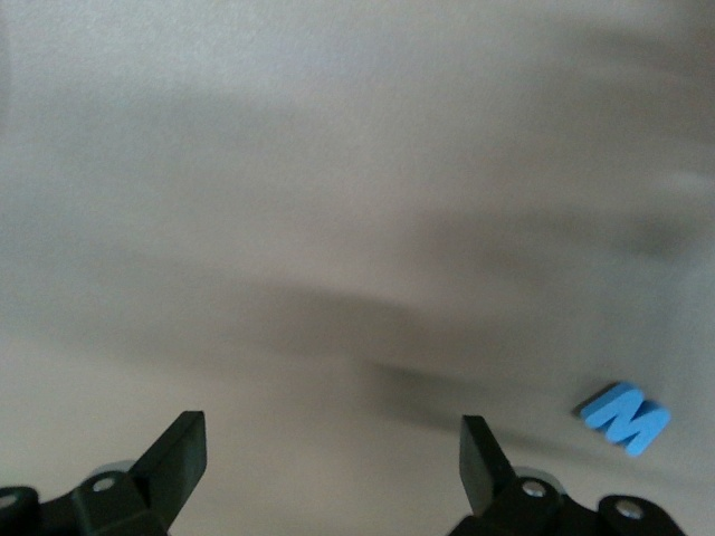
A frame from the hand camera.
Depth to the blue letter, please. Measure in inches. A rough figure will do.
9 inches

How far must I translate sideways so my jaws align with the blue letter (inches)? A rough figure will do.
right: 6 inches

